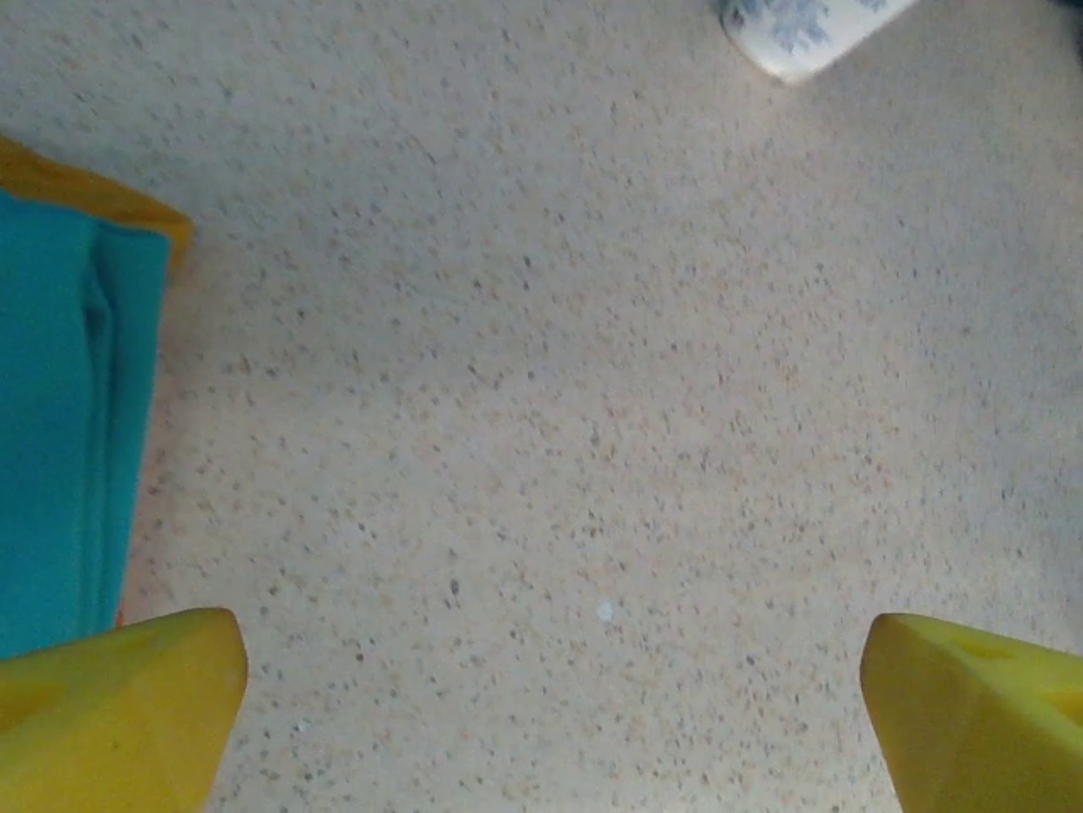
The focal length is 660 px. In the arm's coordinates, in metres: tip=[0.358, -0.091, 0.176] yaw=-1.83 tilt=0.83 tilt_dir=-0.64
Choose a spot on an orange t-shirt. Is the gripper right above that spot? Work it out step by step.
Orange t-shirt: pixel (93, 190)
Spot straight below the gripper: (383, 616)
Offset right in the picture ≈ -0.110 m
Offset up in the picture ≈ 0.139 m
Picture right, in the arm's axes = (cos(yaw), sin(yaw)) = (cos(-1.83), sin(-1.83)) = (-0.256, -0.967)
Picture up, in the arm's axes = (-sin(yaw), cos(yaw)) = (0.967, -0.256)
Move = offset right * picture right + offset up * picture up = -0.110 * (-0.256, -0.967) + 0.139 * (0.967, -0.256) = (0.163, 0.071) m
Target = tip + move = (0.358, -0.091) + (0.163, 0.071) = (0.521, -0.020) m
Length of the move = sqrt(0.163^2 + 0.071^2) = 0.178 m
Lined up (within 0.02 m)? 0.178 >= 0.02, so no
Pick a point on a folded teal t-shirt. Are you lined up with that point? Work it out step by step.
Folded teal t-shirt: pixel (60, 425)
Spot straight below the gripper: (383, 616)
Offset right in the picture ≈ -0.092 m
Offset up in the picture ≈ 0.047 m
Picture right, in the arm's axes = (cos(yaw), sin(yaw)) = (cos(-1.83), sin(-1.83)) = (-0.256, -0.967)
Picture up, in the arm's axes = (-sin(yaw), cos(yaw)) = (0.967, -0.256)
Move = offset right * picture right + offset up * picture up = -0.092 * (-0.256, -0.967) + 0.047 * (0.967, -0.256) = (0.069, 0.077) m
Target = tip + move = (0.358, -0.091) + (0.069, 0.077) = (0.427, -0.014) m
Length of the move = sqrt(0.069^2 + 0.077^2) = 0.103 m
Lined up (within 0.02 m)? 0.103 >= 0.02, so no
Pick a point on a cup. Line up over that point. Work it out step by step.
Cup: pixel (811, 31)
Spot straight below the gripper: (383, 616)
Offset right in the picture ≈ 0.189 m
Offset up in the picture ≈ 0.288 m
Picture right, in the arm's axes = (cos(yaw), sin(yaw)) = (cos(-1.83), sin(-1.83)) = (-0.256, -0.967)
Picture up, in the arm's axes = (-sin(yaw), cos(yaw)) = (0.967, -0.256)
Move = offset right * picture right + offset up * picture up = 0.189 * (-0.256, -0.967) + 0.288 * (0.967, -0.256) = (0.230, -0.256) m
Target = tip + move = (0.358, -0.091) + (0.230, -0.256) = (0.588, -0.347) m
Length of the move = sqrt(0.230^2 + (-0.256)^2) = 0.344 m
Lined up before the move (within 0.02 m)? 0.344 >= 0.02, so no
